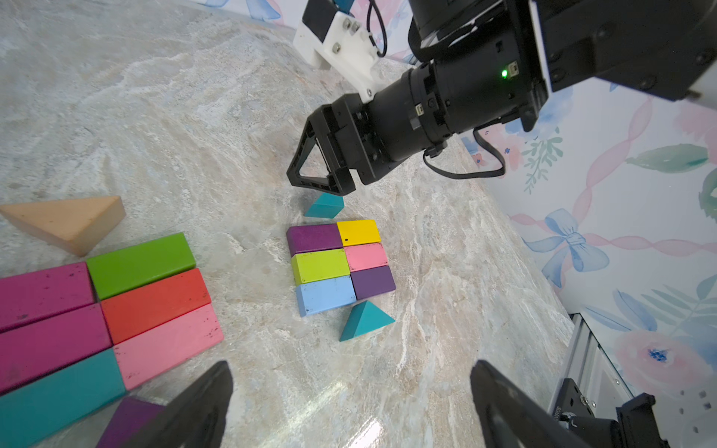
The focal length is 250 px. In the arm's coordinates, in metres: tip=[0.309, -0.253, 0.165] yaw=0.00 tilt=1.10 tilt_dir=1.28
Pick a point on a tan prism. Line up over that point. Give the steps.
Tan prism: at (65, 223)
Spot straight below the gripper: (261, 382)
Error right in the picture ≈ -0.149 m
Error up in the picture ≈ 0.082 m
Picture right, in the arm's axes = (cos(yaw), sin(yaw)) = (cos(0.00), sin(0.00)) = (1.000, 0.000)
Picture up, in the arm's axes = (-sin(yaw), cos(yaw)) = (0.000, 1.000)
Move = error right * picture right + error up * picture up = -0.149 * (1.000, 0.000) + 0.082 * (0.000, 1.000) = (-0.149, 0.082) m
Goal = tip + move = (0.309, -0.253) + (-0.149, 0.082) = (0.160, -0.171) m
Length of the move = sqrt((-0.149)^2 + 0.082^2) = 0.170 m
Already lined up (within 0.02 m)? 0.170 >= 0.02, so no
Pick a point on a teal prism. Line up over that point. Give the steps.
Teal prism: at (364, 320)
Spot straight below the gripper: (261, 382)
Error right in the picture ≈ 0.085 m
Error up in the picture ≈ 0.051 m
Picture right, in the arm's axes = (cos(yaw), sin(yaw)) = (cos(0.00), sin(0.00)) = (1.000, 0.000)
Picture up, in the arm's axes = (-sin(yaw), cos(yaw)) = (0.000, 1.000)
Move = error right * picture right + error up * picture up = 0.085 * (1.000, 0.000) + 0.051 * (0.000, 1.000) = (0.085, 0.051) m
Goal = tip + move = (0.309, -0.253) + (0.085, 0.051) = (0.394, -0.202) m
Length of the move = sqrt(0.085^2 + 0.051^2) = 0.099 m
Already lined up (within 0.02 m)? 0.099 >= 0.02, so no
